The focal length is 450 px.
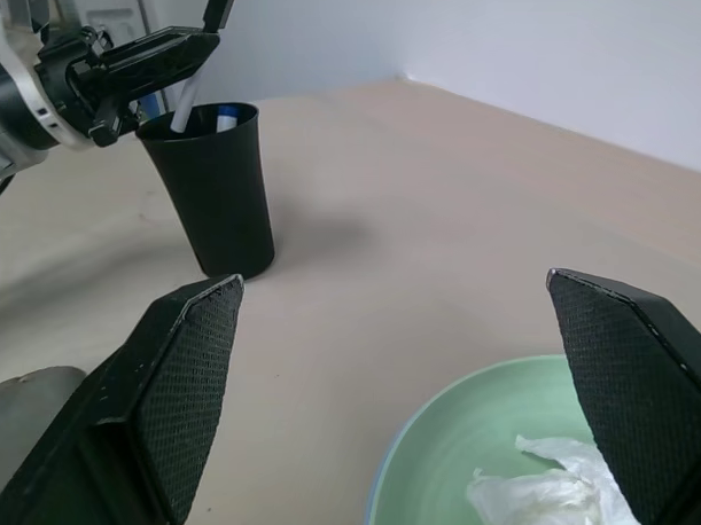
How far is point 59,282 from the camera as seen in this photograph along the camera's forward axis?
333 millimetres

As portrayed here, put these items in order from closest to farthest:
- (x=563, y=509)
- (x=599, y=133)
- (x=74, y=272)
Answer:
(x=563, y=509) < (x=74, y=272) < (x=599, y=133)

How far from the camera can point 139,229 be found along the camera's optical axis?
38.8 cm

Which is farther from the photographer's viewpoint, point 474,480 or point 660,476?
point 474,480

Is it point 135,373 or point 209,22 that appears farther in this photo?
point 209,22

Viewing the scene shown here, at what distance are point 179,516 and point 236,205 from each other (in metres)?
0.24

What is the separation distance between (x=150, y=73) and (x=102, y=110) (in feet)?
0.11

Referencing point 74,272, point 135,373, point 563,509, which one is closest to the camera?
point 135,373

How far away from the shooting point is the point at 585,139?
500mm

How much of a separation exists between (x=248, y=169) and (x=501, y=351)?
190 mm

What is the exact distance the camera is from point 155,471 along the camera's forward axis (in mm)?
62

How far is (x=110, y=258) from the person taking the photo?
355 millimetres

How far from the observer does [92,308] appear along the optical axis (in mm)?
304

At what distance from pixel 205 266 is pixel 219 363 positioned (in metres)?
0.25

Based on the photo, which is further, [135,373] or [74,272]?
[74,272]

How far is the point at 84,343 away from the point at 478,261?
0.877ft

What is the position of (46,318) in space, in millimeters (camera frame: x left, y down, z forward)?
(205, 38, 300)

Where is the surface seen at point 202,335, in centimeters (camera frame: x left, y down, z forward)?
(2.5, 1.3, 7.7)

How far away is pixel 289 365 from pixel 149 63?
0.18 m

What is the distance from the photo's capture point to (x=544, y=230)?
35.4 centimetres

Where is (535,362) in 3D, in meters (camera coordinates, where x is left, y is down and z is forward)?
(-0.089, 0.048, 0.215)

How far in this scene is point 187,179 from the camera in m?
0.27

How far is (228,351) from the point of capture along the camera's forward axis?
0.305 feet
